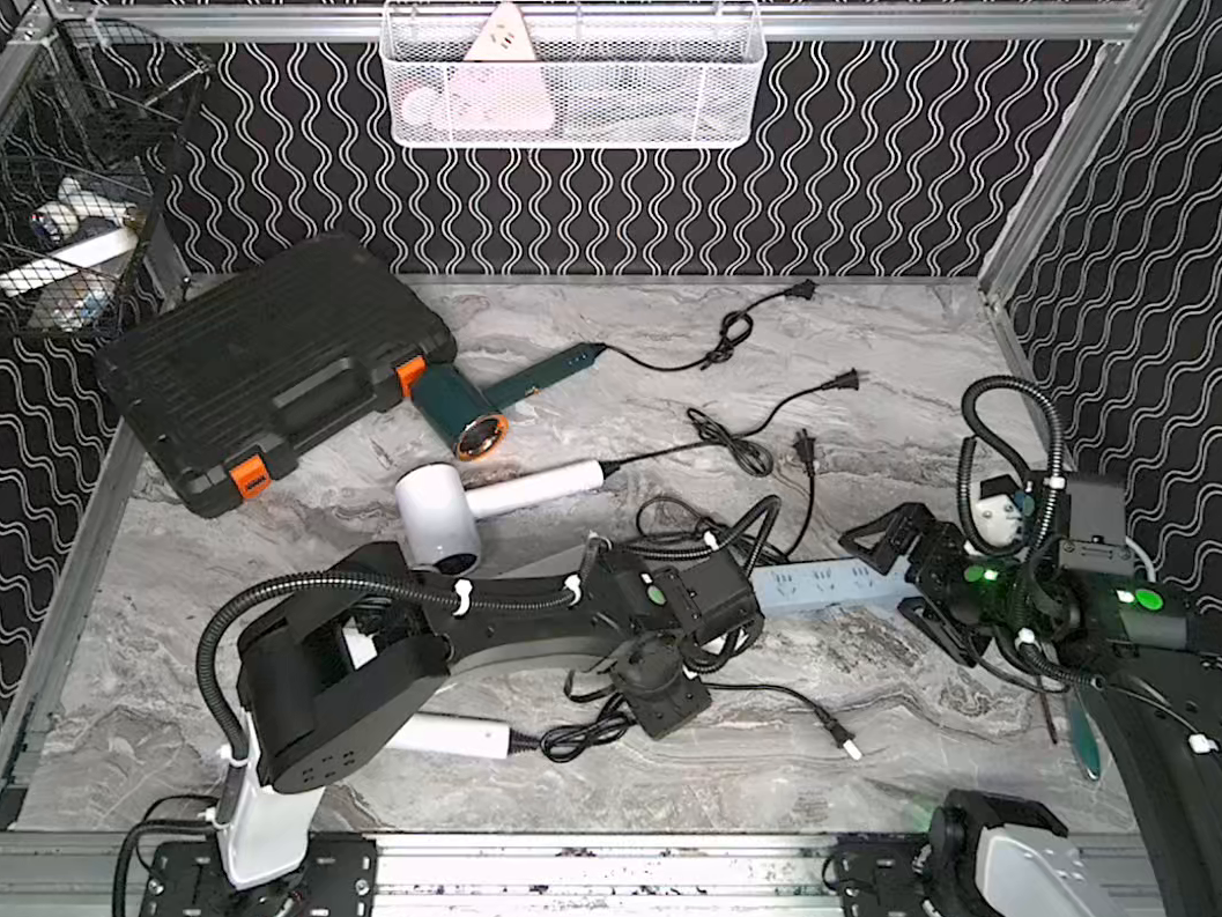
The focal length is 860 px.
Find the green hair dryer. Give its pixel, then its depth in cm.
(471, 416), 99.4 cm
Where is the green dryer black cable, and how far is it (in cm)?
(737, 326), 117.4 cm
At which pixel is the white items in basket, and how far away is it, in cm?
(87, 241), 77.5 cm
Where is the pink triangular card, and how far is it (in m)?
(500, 84), 0.874 m
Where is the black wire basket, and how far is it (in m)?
(39, 217), 0.854 m
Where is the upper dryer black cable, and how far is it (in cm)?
(743, 446), 103.7 cm
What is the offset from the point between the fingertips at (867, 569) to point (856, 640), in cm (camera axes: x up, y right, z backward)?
-9.7, 2.7, -10.3
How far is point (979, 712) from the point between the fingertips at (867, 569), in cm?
21.4
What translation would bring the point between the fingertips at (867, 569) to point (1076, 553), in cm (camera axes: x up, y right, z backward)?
5.6, 7.1, 19.7
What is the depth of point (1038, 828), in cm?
65.2
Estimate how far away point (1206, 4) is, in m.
0.881
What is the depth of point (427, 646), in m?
0.475
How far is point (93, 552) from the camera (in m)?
1.016
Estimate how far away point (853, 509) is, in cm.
100.1
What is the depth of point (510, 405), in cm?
108.1
